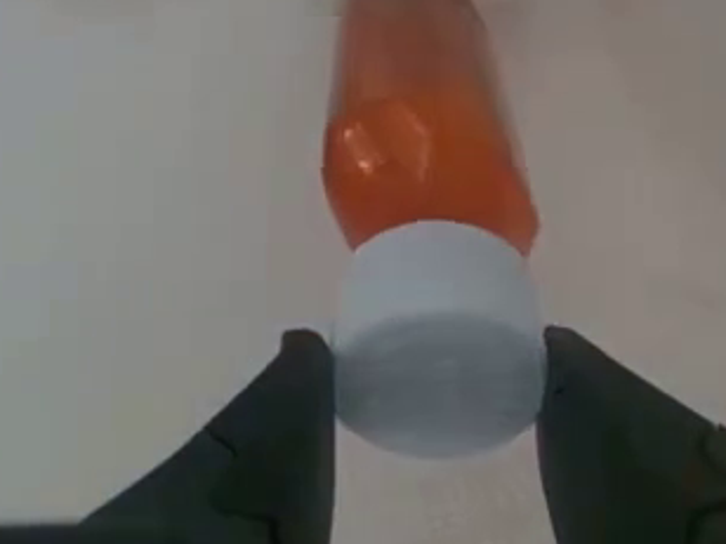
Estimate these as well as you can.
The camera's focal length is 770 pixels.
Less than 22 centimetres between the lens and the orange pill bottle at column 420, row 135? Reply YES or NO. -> YES
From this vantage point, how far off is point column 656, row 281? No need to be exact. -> About 20 centimetres
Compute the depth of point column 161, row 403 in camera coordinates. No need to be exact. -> About 21 centimetres
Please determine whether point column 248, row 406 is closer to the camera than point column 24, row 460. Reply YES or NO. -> YES
